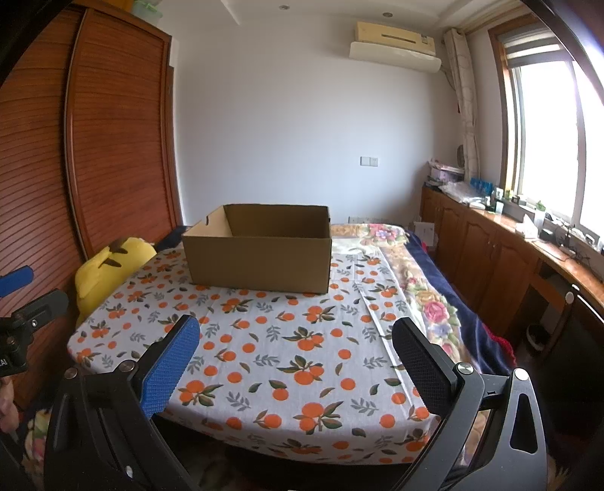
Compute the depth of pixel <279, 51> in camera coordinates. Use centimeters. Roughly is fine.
161cm

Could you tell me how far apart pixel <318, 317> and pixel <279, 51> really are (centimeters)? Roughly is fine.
236cm

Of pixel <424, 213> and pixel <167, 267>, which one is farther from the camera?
pixel <424, 213>

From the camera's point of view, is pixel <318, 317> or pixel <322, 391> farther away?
pixel <318, 317>

